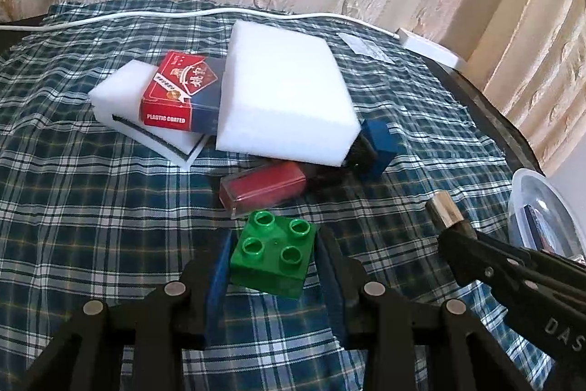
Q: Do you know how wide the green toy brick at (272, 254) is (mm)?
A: 30 mm.
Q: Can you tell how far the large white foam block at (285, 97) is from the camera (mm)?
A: 115 mm.
